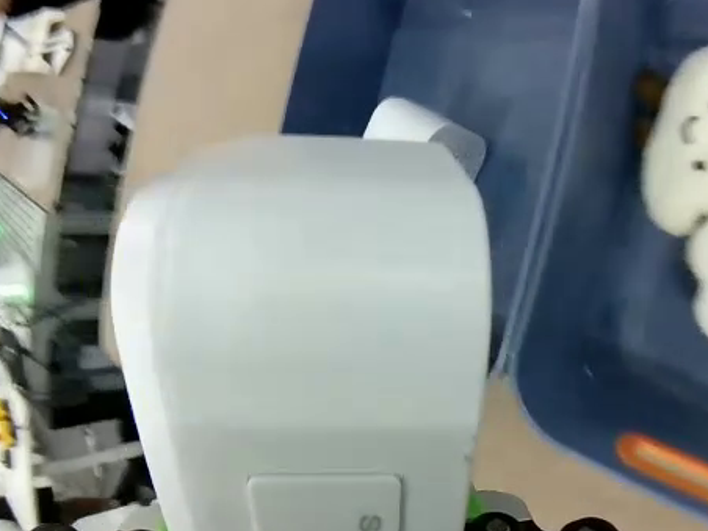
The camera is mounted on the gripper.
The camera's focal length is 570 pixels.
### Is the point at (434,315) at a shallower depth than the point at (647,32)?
yes

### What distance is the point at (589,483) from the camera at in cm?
32.6

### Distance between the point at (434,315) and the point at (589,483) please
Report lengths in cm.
32.5

